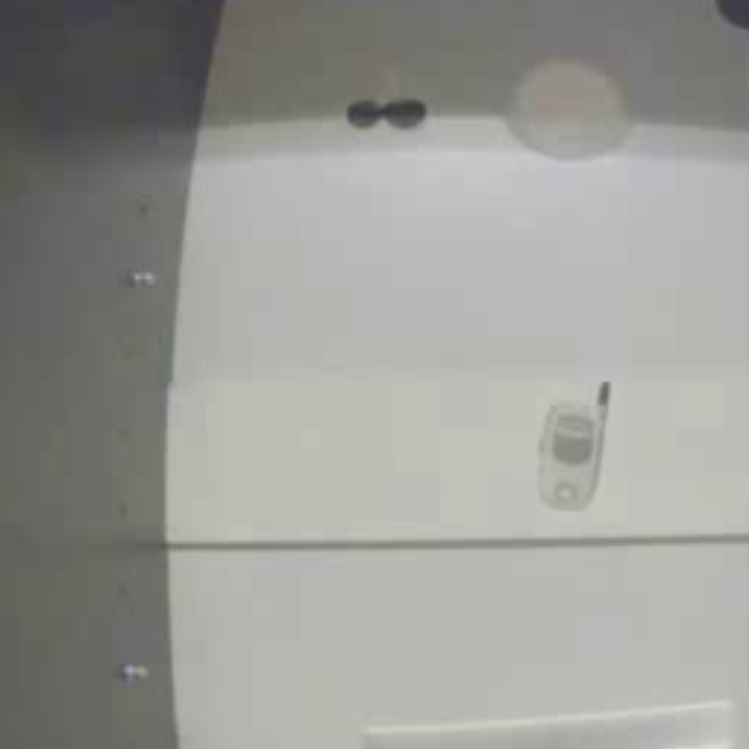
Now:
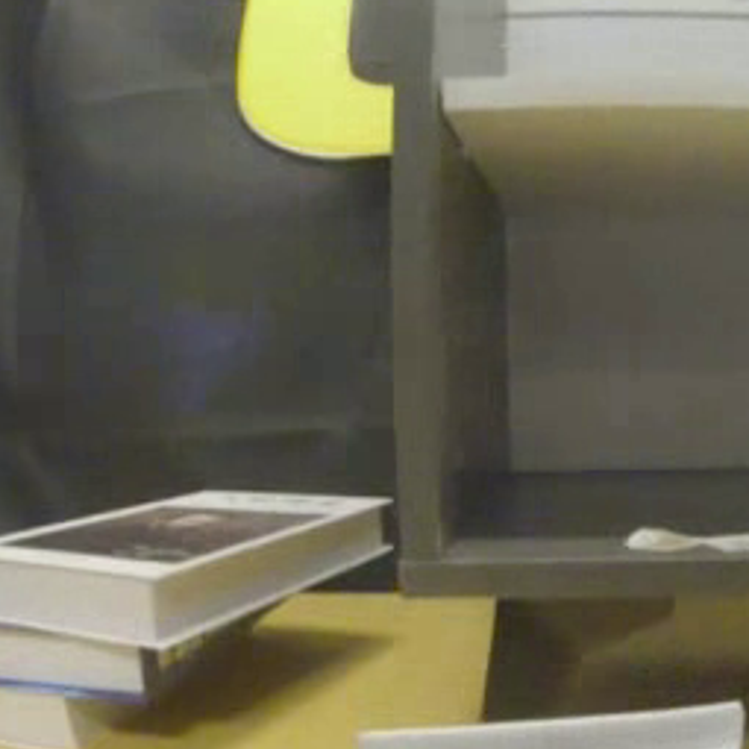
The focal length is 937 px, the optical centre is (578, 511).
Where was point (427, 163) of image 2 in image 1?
moved
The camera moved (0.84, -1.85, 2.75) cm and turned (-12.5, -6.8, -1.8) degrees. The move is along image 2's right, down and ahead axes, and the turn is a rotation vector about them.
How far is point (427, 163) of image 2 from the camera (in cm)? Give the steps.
In image 1: it moved, so can't triangulate
Estimated depth ≈ 21.8 cm
